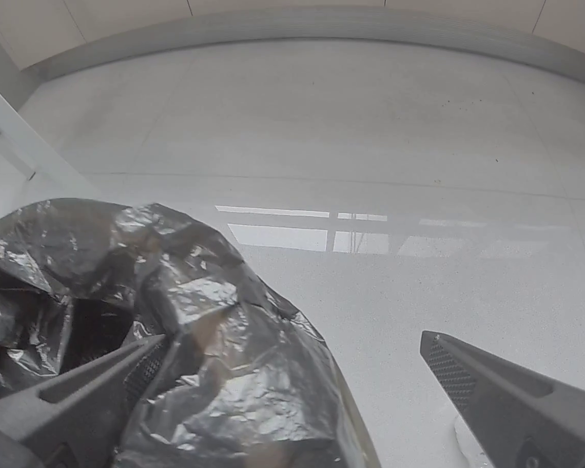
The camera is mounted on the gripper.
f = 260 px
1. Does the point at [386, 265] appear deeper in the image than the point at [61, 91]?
nope
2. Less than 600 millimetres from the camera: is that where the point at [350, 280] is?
yep
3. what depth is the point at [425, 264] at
323 millimetres
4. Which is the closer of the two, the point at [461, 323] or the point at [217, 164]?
the point at [461, 323]
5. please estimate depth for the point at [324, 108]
458 millimetres
